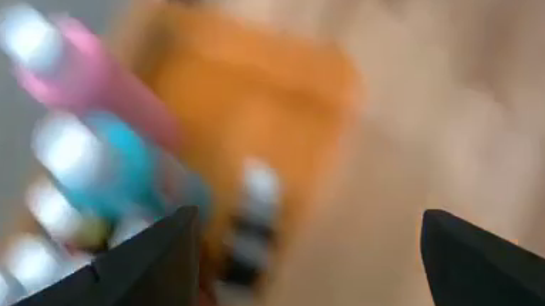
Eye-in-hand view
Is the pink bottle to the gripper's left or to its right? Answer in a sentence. The answer is left.
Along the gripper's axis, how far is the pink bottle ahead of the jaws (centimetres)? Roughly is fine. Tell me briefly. Close to 15 centimeters.
